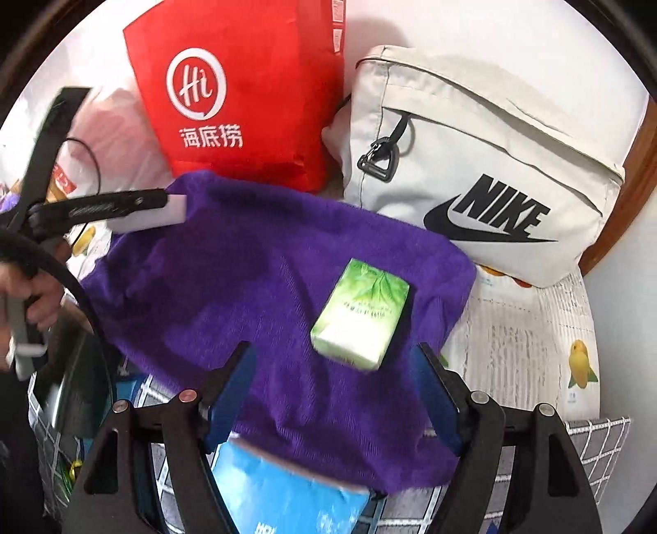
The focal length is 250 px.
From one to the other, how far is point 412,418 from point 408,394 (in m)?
0.02

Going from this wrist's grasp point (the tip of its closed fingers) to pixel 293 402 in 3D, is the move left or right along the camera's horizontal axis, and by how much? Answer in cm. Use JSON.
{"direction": "left", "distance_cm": 2.9}

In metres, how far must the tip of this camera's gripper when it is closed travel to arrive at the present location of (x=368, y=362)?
0.04

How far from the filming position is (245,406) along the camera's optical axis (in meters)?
0.15

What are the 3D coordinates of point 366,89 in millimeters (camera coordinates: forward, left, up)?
(179, -29, 170)

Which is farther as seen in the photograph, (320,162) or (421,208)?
(320,162)

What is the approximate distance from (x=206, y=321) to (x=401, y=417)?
174 millimetres

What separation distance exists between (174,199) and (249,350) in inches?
7.53

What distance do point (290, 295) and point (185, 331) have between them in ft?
0.33

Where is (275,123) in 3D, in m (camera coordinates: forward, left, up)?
(0.193, 0.053, 0.141)

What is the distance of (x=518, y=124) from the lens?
143mm

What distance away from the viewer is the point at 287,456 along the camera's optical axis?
0.383 ft

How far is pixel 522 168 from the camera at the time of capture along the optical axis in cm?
15.7

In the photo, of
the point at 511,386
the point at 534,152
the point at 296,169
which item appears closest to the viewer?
the point at 534,152

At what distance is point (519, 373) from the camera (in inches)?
7.11

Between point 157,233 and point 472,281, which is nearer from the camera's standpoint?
point 472,281

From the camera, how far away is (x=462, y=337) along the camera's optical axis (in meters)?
0.20

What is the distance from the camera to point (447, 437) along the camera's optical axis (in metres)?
0.07

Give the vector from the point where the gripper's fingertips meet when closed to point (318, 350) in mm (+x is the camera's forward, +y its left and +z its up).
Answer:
(52, 12, -15)

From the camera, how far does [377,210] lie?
0.772 ft

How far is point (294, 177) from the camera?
0.24 m

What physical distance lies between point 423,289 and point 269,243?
0.499 ft

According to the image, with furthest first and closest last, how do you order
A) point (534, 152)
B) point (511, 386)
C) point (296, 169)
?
point (296, 169)
point (511, 386)
point (534, 152)

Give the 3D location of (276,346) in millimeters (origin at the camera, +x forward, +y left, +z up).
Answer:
(189, 45, -52)

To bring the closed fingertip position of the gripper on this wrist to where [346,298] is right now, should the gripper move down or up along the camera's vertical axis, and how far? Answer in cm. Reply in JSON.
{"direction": "up", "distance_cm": 2.3}

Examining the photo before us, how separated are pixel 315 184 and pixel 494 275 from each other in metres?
0.22

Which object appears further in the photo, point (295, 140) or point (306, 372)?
point (295, 140)
